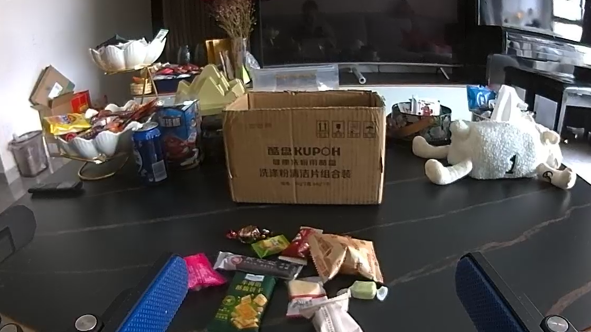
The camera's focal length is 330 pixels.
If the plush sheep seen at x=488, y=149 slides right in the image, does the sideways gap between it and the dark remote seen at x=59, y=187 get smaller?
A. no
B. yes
A
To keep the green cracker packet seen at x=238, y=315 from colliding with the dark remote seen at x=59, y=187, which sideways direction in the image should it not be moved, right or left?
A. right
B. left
B
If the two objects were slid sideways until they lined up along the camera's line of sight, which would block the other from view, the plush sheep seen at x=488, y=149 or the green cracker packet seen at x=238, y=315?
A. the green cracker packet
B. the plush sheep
A
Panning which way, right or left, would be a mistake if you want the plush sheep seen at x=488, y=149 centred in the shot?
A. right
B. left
B
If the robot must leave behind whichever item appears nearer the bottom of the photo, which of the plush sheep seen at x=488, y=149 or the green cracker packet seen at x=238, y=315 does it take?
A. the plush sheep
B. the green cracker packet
A
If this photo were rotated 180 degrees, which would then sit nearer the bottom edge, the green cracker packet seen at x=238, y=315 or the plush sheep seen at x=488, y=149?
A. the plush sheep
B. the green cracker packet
A
